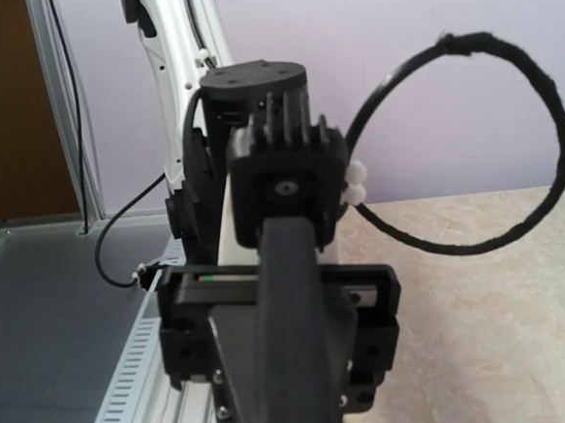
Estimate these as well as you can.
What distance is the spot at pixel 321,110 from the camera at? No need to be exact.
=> About 79 cm
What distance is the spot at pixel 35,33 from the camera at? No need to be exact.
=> About 70 cm
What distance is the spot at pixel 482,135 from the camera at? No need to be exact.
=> About 81 cm
